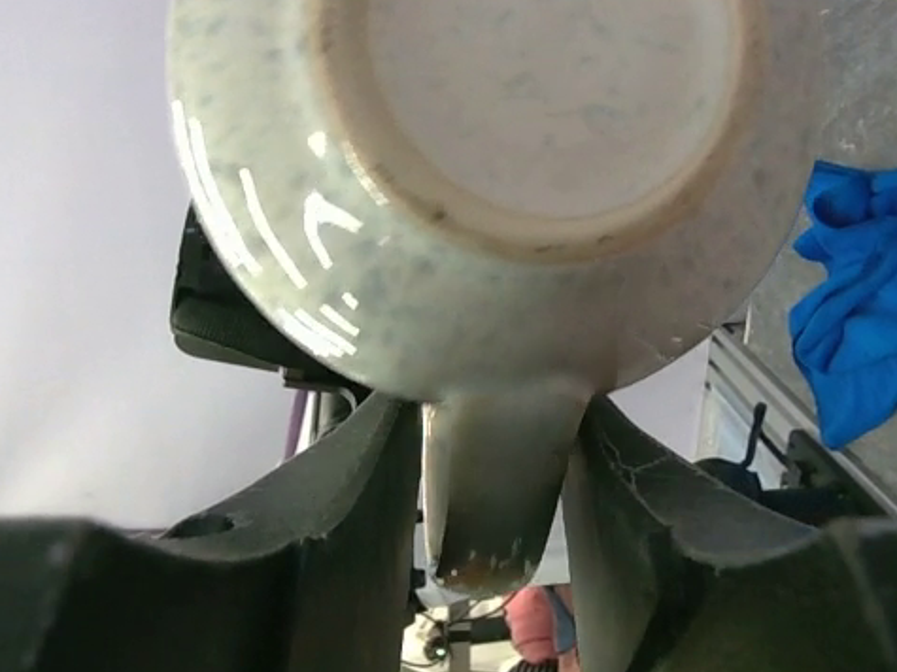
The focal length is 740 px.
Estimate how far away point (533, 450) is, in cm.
10.5
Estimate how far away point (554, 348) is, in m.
0.094
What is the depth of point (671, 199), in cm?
8.7
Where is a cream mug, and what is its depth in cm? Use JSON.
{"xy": [493, 91], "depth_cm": 8.5}
